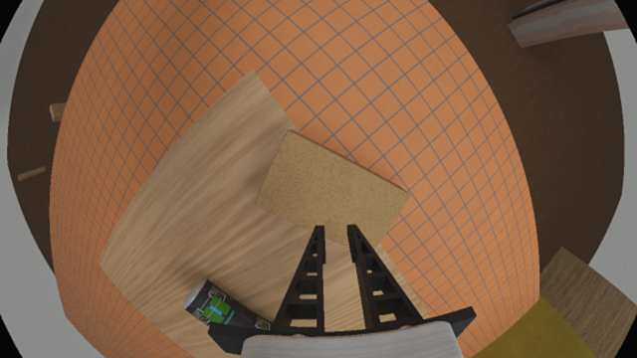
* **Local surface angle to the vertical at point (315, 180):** 90°
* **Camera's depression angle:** 75°
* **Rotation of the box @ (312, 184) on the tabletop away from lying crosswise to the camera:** 27°
